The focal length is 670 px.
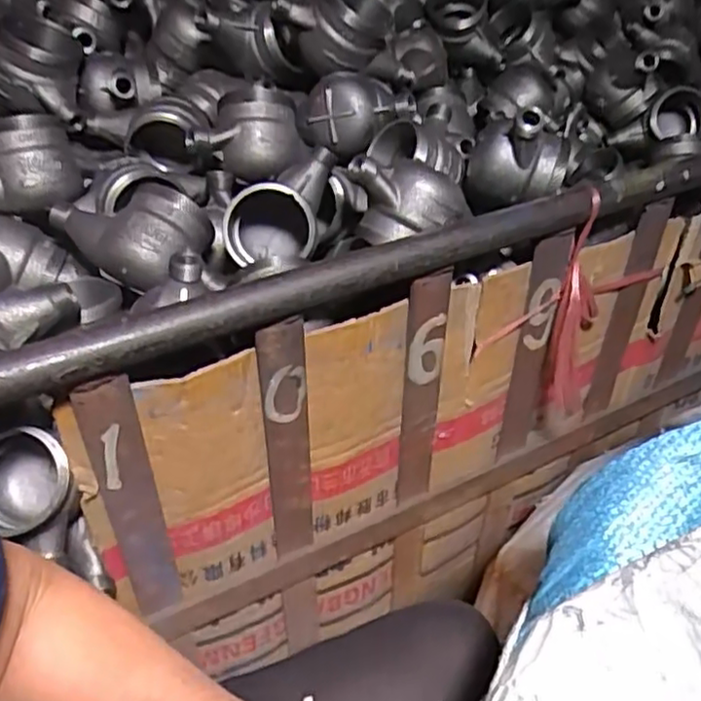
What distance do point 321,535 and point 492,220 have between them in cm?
36.5

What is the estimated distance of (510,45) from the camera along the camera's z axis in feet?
2.839

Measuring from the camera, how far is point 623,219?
67.4cm

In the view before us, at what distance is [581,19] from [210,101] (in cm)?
53.7

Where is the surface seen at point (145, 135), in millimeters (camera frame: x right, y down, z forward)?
(-210, -220, 690)

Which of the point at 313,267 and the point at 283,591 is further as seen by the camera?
the point at 283,591

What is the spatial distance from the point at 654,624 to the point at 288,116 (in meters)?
0.559

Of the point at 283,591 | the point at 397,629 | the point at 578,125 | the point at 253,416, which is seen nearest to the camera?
the point at 397,629

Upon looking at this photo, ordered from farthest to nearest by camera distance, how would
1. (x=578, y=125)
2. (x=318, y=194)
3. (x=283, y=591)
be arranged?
(x=578, y=125), (x=283, y=591), (x=318, y=194)

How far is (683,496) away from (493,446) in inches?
14.96

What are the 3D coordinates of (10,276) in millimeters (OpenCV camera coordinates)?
(-309, -68, 612)

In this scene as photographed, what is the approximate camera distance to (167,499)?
56.2 centimetres

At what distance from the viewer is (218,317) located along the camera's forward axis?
0.477 meters

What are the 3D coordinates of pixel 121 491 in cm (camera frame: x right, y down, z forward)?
(-18.4, 11.3, 54.0)

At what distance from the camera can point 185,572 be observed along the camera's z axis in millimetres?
636

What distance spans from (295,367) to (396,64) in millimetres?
400

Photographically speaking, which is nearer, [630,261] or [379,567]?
[630,261]

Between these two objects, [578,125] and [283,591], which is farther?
[578,125]

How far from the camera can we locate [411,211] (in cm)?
57.3

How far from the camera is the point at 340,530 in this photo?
0.715 m

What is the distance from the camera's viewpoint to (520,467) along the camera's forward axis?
825 mm

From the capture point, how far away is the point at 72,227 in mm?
595

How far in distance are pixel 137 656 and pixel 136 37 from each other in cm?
75.9
